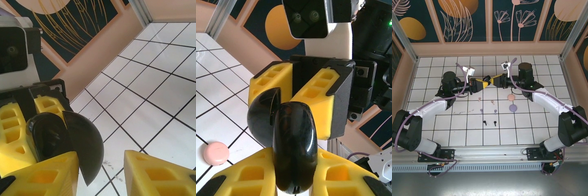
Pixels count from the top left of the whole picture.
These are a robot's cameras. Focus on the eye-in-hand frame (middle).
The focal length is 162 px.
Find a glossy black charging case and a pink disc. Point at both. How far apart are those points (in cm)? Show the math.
Glossy black charging case: at (292, 151), depth: about 6.4 cm
Pink disc: at (215, 153), depth: about 31.8 cm
Offset in the image plane: about 17.5 cm
Depth offset = 31.8 - 6.4 = 25.4 cm
Total distance = sqrt(offset in the image plane^2 + depth offset^2) = sqrt(17.5^2 + 25.4^2) = 30.8 cm
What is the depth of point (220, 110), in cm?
43.1
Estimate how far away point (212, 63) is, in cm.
55.3
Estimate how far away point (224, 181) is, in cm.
6.0
